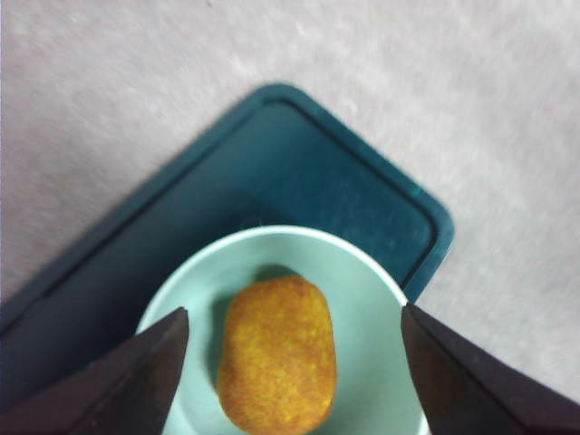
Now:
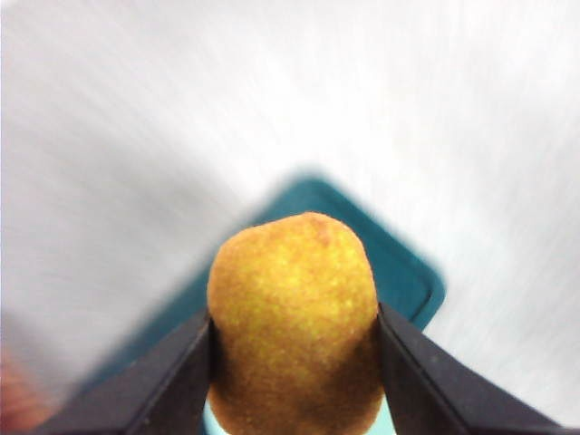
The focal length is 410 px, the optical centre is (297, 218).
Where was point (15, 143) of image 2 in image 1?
out of view
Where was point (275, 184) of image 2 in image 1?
[231, 92]
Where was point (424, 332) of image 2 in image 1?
[429, 280]
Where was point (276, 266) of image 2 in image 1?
moved
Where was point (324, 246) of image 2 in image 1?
moved
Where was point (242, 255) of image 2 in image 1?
moved
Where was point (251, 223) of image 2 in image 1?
[198, 141]
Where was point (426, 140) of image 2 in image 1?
[421, 48]
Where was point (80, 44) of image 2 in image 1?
out of view
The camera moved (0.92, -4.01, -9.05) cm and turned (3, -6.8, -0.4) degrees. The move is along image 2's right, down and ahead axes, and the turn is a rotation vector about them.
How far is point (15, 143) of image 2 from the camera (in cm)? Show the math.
Same point in image 1: out of view, so can't triangulate
Estimated depth ≈ 37.3 cm
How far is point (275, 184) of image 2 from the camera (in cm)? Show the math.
Same point in image 1: (231, 92)
Lens distortion: small
Corrected for the turn = (231, 92) rotated by (-3, 6.8, 0.4) degrees = (282, 116)
Disparity in y = 116 - 184 = -68 px
Pixels from centre = 116 - 218 = -102 px
Depth = (focal length × move down - pixels from centre × move ahead) / disparity = (410 × (-4.01) - (-102) × (-9.05)) / (-68) = (-1644.1 - 923.1) / (-68) = -2567.2 / (-68) = 37.8 cm
